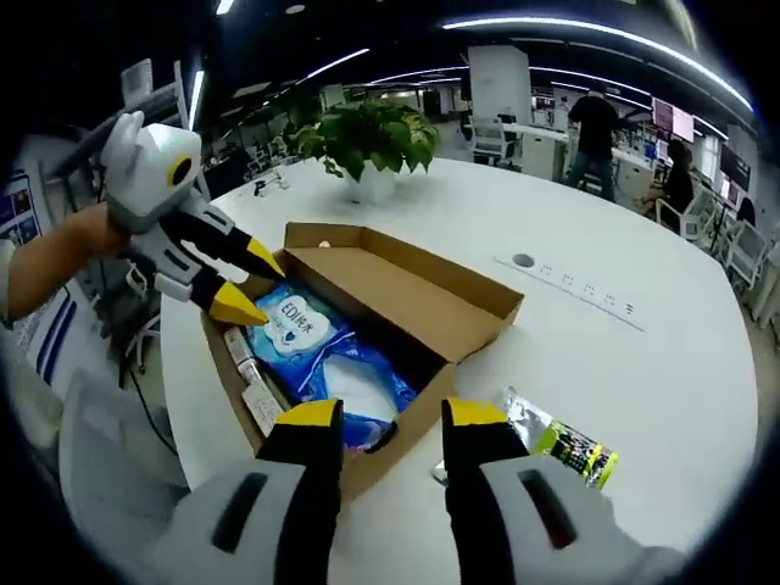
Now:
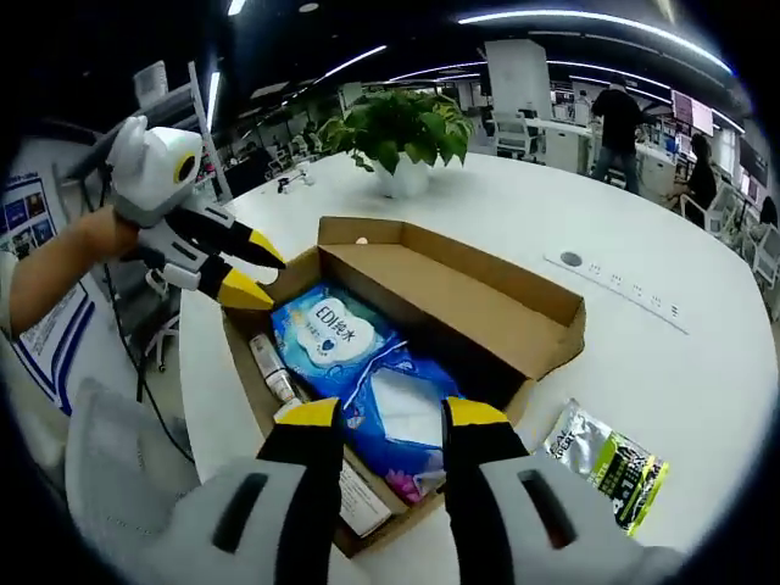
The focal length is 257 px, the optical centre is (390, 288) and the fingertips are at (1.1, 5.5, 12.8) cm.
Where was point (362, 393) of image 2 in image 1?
[315, 375]
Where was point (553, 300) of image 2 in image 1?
[494, 297]
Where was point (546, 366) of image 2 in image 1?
[466, 352]
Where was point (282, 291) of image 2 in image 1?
[252, 289]
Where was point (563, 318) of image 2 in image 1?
[500, 312]
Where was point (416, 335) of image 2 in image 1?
[362, 327]
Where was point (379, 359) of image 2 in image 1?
[330, 347]
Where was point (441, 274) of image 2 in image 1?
[391, 274]
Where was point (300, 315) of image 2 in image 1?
[268, 310]
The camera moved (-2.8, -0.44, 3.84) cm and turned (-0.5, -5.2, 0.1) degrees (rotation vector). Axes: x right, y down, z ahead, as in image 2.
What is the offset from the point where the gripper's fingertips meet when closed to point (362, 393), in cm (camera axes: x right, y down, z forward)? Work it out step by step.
In image 1: (315, 375)
Lens distortion: too large to triangulate
Depth ≈ 20.0 cm
Right of the camera ≈ -2.3 cm
Down from the camera ≈ 8.7 cm
Offset = (right, down, depth) - fingertips = (-2.3, 8.7, 20.0) - (1.1, 5.5, 12.8) = (-3.4, 3.2, 7.2) cm
Between the fingers? no
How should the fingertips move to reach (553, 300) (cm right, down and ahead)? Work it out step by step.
In image 1: (494, 297)
Lens distortion: too large to triangulate
Depth ≈ 25.0 cm
Right of the camera ≈ 18.5 cm
Down from the camera ≈ 1.4 cm
Offset = (right, down, depth) - fingertips = (18.5, 1.4, 25.0) - (1.1, 5.5, 12.8) = (17.4, -4.1, 12.2) cm
Between the fingers? no
